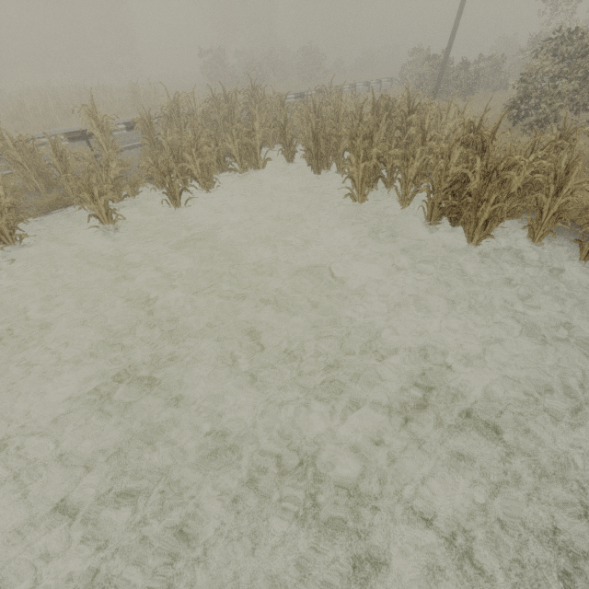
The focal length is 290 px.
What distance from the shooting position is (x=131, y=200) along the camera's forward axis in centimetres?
822

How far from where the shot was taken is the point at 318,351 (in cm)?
434

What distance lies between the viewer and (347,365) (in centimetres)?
411

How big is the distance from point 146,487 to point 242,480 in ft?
3.28

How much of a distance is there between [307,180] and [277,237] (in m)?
3.48

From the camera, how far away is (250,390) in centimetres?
391

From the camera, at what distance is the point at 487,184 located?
16.8ft

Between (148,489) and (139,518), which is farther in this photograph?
(148,489)

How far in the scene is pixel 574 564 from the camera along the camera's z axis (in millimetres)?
2404

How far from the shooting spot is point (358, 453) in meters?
3.24

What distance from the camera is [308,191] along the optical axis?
876 centimetres

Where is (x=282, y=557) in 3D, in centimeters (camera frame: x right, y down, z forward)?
(-11, 232, 260)

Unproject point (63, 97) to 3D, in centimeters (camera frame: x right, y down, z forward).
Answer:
(-1790, -1527, 2278)

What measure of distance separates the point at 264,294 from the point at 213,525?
3.48 metres

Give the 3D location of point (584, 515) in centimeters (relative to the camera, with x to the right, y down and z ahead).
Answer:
(258, 197, 262)

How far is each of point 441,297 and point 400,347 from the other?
1300mm

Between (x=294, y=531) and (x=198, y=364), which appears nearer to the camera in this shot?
(x=294, y=531)

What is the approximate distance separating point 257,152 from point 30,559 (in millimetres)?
9666

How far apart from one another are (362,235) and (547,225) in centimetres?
326

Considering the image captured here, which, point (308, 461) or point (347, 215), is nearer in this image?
point (308, 461)

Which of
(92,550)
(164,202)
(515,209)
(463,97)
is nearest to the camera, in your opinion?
(92,550)

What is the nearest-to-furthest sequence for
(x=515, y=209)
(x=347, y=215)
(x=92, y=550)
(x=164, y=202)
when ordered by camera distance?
1. (x=92, y=550)
2. (x=515, y=209)
3. (x=347, y=215)
4. (x=164, y=202)

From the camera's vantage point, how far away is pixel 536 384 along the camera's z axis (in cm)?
357
